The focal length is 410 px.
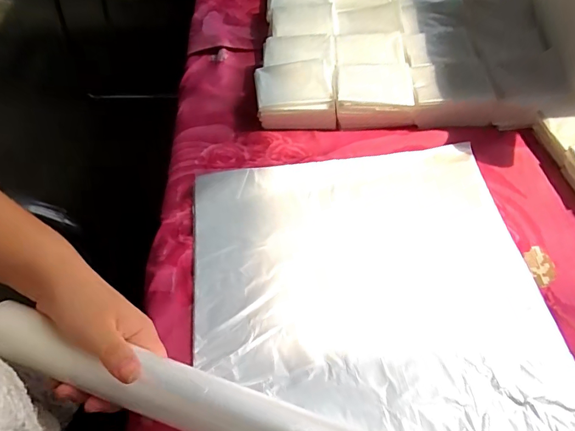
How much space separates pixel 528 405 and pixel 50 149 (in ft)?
6.316

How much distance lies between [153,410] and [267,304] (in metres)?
0.125

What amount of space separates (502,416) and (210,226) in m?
0.296

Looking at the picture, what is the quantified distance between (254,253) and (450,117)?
0.879 feet

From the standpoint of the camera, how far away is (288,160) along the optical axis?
0.459 m

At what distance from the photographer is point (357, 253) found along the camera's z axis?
1.289 ft

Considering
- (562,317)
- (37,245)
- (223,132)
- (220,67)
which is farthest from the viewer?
(220,67)

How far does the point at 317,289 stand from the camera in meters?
0.375

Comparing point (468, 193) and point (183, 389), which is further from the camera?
point (468, 193)

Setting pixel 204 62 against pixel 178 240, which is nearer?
pixel 178 240

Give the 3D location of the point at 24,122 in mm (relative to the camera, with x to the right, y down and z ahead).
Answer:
(-1067, -378, 1677)

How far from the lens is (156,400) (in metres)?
0.280

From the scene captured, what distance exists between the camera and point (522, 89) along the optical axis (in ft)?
1.515

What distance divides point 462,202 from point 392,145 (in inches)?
3.84

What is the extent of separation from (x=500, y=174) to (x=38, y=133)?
1.822 metres

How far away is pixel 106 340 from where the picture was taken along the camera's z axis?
0.281m

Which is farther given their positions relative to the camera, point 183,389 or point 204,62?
point 204,62

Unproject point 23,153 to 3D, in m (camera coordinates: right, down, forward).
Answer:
(-1.114, -0.260, 1.740)

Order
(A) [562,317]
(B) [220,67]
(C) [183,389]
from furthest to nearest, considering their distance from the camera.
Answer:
(B) [220,67], (A) [562,317], (C) [183,389]

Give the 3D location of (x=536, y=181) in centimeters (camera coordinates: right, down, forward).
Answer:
(26.4, -3.6, 43.8)

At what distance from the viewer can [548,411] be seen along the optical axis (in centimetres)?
31.1

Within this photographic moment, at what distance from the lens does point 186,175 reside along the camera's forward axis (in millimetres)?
462

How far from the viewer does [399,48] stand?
1.612ft
